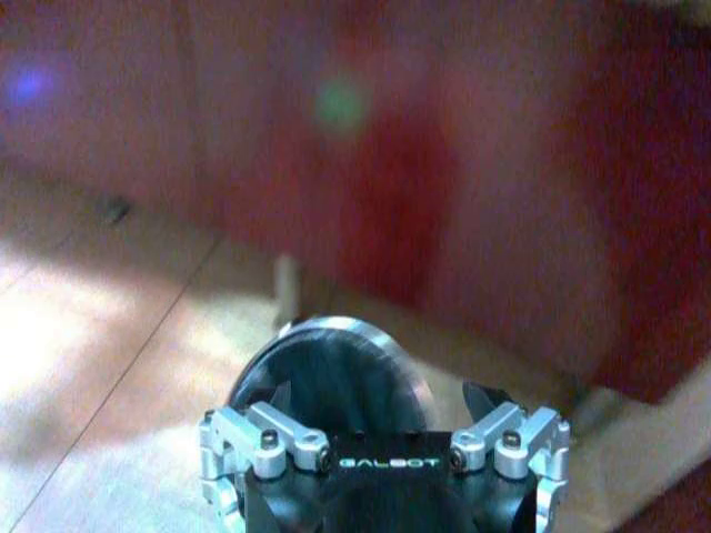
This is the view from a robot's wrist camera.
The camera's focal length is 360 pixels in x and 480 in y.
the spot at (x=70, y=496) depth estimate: 55.1 centimeters
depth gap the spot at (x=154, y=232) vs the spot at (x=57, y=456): 30.4 centimeters
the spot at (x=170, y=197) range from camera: 61.0 centimeters
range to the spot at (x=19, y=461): 57.0 centimeters
